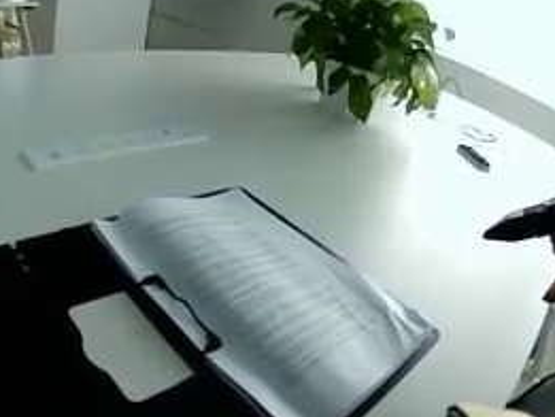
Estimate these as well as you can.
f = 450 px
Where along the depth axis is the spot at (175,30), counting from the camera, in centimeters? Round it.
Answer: approx. 356 centimeters
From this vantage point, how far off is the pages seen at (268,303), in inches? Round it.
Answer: approx. 15 inches
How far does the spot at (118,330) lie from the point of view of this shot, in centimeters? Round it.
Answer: approx. 33 centimeters
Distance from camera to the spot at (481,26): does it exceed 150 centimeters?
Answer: yes
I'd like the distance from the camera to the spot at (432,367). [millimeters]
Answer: approx. 389 millimeters
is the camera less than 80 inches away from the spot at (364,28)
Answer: yes
